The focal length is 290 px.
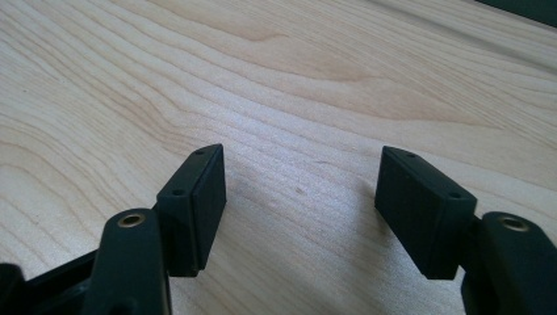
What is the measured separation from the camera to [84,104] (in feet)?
0.421

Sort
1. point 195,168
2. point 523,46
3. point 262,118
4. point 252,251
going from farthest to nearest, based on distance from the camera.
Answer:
1. point 523,46
2. point 262,118
3. point 252,251
4. point 195,168

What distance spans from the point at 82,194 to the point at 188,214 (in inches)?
2.70

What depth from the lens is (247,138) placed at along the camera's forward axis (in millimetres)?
119

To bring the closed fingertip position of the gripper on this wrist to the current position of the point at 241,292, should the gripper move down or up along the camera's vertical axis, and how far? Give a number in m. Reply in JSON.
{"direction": "down", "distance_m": 0.037}

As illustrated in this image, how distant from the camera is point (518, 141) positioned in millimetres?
119

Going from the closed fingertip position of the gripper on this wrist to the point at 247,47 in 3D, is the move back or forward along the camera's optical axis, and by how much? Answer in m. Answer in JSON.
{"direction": "forward", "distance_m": 0.032}

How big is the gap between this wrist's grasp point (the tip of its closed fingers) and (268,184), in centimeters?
1.3

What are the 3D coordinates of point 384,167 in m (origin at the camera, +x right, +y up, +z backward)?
(0.033, -0.003, -0.090)

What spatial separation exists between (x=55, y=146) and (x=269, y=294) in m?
0.106

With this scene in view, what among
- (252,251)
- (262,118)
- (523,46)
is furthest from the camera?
(523,46)

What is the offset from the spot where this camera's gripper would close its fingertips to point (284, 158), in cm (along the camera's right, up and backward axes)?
(-0.6, 0.6, -0.3)

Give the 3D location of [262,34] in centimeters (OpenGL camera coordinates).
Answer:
(-0.8, 6.4, -14.9)

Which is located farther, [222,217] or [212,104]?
[212,104]

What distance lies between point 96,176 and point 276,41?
104 millimetres

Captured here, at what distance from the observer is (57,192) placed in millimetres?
109

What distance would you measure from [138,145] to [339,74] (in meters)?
0.096

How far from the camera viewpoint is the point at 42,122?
12.4cm

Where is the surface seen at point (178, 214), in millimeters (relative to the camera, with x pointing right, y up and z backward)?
(-23, -13, -66)

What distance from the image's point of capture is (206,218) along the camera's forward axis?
0.074m

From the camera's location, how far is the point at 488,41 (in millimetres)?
148

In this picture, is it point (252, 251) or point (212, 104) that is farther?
point (212, 104)

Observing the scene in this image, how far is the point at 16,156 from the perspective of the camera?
116mm

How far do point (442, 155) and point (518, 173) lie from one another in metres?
0.030

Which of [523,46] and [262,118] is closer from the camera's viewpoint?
[262,118]

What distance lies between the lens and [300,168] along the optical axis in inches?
4.45

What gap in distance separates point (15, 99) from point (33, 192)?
5.2cm
